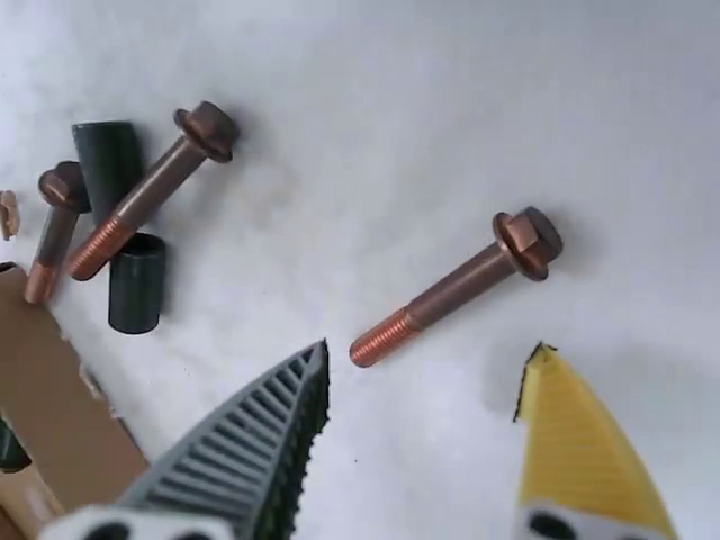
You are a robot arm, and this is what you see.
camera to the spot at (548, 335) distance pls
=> 148 millimeters
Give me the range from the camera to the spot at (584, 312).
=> 142 millimeters
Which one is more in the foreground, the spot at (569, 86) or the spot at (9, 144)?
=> The spot at (569, 86)
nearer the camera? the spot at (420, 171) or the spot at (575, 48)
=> The spot at (575, 48)
